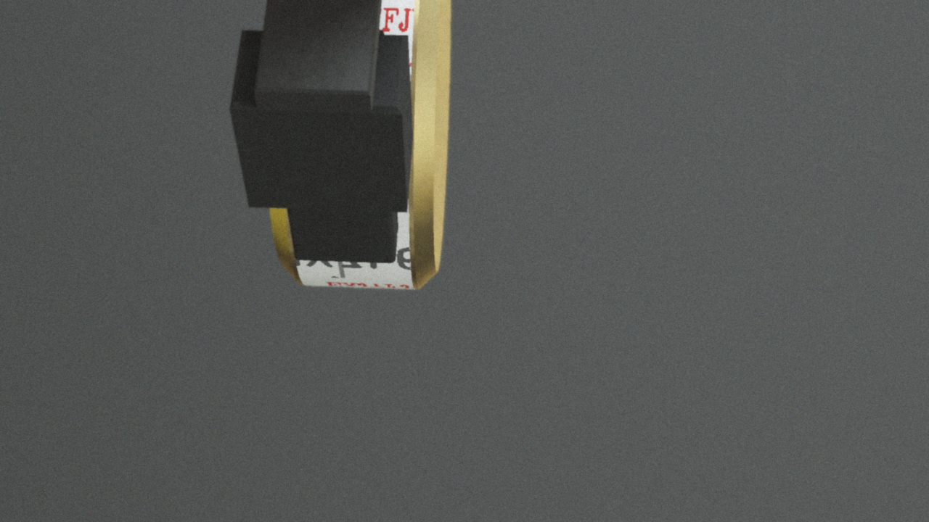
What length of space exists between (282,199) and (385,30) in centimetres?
5.4

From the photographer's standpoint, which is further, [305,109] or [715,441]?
[715,441]

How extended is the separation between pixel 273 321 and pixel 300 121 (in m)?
0.384

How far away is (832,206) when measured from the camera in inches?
27.15

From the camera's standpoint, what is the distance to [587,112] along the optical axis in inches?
28.27

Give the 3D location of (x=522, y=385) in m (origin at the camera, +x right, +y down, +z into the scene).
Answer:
(0.023, 0.049, 0.640)

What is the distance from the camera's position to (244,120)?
27.9cm

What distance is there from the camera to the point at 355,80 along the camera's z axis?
271mm

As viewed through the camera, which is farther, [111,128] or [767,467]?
[111,128]

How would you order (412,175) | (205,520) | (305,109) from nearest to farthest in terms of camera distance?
(305,109)
(412,175)
(205,520)

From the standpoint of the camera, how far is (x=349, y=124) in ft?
0.914

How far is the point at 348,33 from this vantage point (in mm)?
276

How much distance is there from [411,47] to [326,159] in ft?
0.178

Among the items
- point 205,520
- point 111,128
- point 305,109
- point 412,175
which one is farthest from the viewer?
point 111,128

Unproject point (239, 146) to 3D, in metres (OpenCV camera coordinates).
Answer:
(-0.039, -0.020, 0.285)

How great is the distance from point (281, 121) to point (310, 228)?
0.164 feet

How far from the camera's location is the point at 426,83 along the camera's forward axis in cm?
33.5

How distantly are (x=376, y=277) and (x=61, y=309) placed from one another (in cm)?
33.2

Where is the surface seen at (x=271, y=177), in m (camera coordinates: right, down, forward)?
(-0.035, -0.015, 0.293)

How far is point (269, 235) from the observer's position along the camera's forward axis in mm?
681

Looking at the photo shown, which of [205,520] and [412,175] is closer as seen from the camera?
[412,175]

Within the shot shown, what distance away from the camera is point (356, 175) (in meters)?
0.291

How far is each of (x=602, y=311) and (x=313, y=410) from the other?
12.4 centimetres
